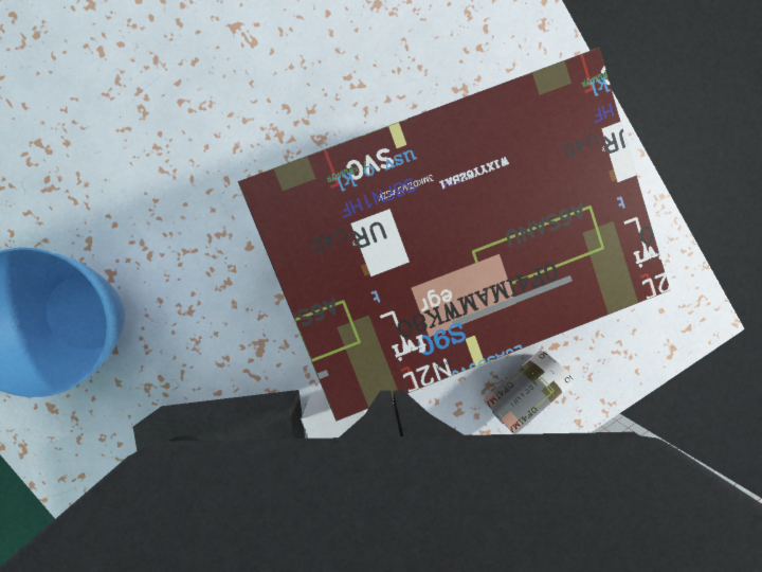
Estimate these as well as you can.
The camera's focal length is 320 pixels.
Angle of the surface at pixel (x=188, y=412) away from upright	0 deg
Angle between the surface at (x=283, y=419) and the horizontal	0 deg
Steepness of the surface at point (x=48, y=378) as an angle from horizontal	67 deg
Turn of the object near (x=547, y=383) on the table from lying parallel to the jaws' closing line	42 deg
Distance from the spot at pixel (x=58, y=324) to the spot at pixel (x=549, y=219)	35 cm
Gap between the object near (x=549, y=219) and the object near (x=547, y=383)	3 cm
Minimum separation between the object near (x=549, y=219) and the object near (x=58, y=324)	12 cm
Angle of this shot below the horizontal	85 deg
